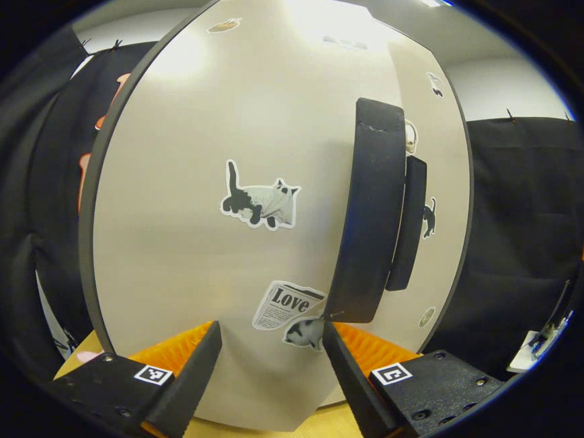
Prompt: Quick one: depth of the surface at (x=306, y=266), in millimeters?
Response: Approximately 159 millimeters

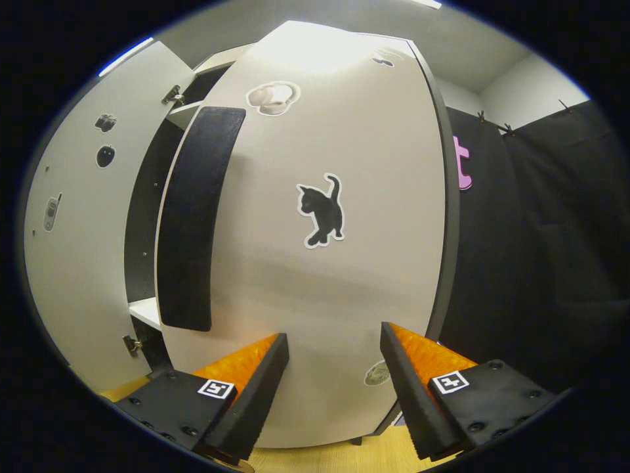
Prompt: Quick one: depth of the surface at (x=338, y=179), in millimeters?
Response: Approximately 158 millimeters

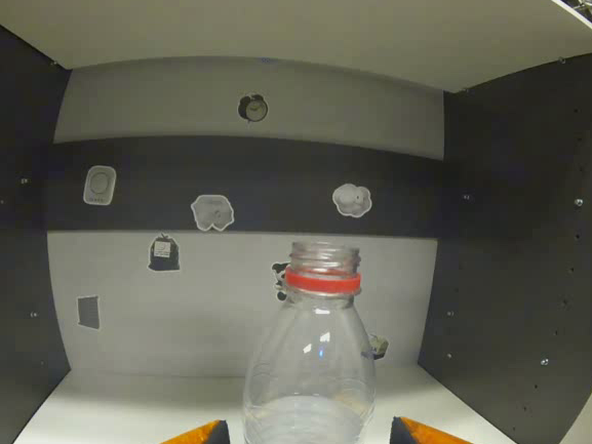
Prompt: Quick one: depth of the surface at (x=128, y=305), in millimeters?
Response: Approximately 335 millimeters

